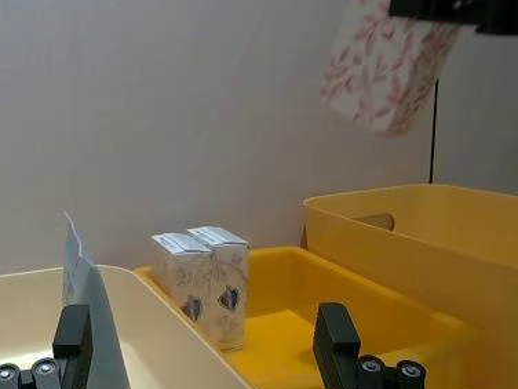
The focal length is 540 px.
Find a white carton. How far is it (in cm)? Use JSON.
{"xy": [222, 323], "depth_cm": 47.2}
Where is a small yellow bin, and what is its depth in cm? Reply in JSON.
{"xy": [289, 280], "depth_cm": 56.1}
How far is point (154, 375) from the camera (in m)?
0.416
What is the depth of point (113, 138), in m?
0.486
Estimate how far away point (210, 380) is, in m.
0.326
